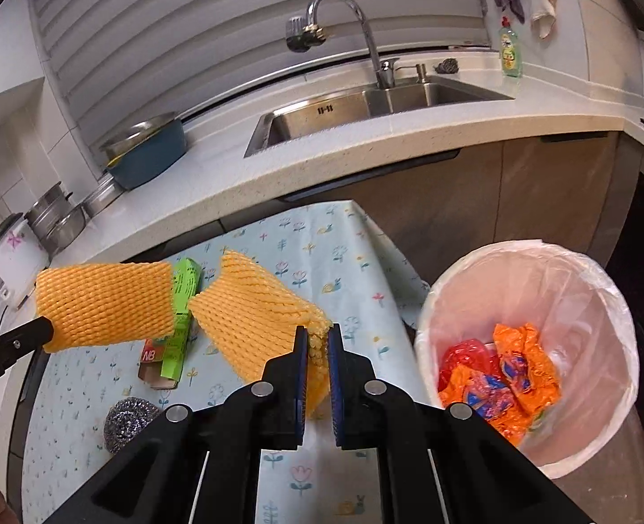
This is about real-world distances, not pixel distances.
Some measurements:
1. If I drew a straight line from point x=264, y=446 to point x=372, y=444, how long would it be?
0.030 m
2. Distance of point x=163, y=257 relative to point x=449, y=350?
0.478 m
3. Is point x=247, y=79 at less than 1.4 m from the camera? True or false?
true
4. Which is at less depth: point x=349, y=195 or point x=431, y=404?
point x=431, y=404
